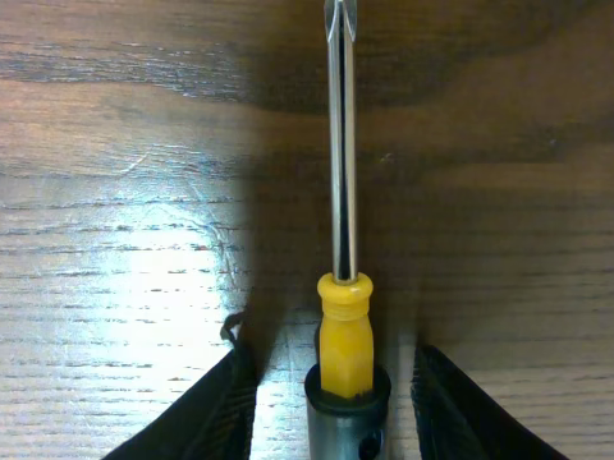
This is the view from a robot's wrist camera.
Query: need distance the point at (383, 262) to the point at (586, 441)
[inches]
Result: 3.0 inches
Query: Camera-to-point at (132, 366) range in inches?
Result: 3.9 inches
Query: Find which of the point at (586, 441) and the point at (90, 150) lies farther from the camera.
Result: The point at (586, 441)
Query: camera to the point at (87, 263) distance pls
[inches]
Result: 3.5 inches
